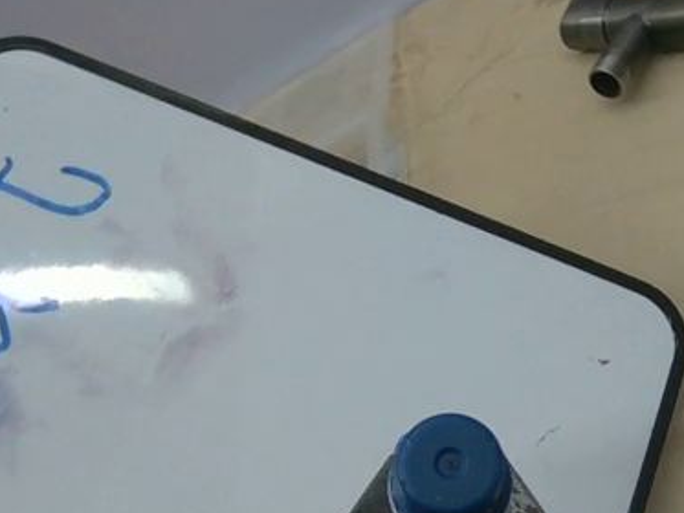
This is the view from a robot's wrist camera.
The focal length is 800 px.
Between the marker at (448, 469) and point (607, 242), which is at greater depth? Point (607, 242)
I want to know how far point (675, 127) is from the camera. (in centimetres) About 38.1 centimetres
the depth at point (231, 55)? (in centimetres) About 68.7 centimetres
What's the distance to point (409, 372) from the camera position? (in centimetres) About 29.8 centimetres
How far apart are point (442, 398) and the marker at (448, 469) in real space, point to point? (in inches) About 8.0 inches
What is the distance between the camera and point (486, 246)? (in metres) About 0.312 metres
